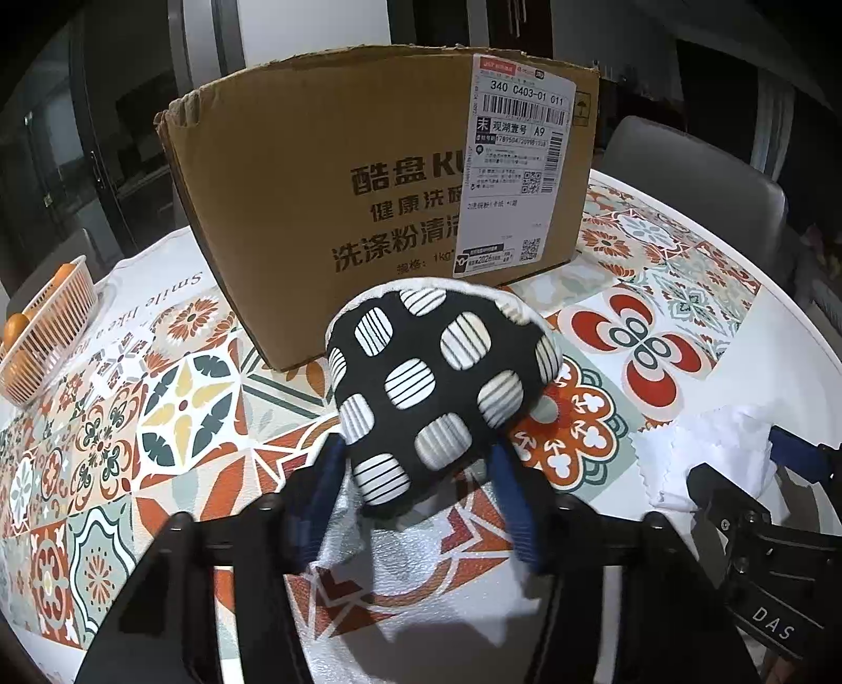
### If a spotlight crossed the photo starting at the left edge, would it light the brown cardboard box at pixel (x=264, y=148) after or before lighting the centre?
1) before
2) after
1) before

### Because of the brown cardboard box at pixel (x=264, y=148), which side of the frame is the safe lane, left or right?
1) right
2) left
1) right

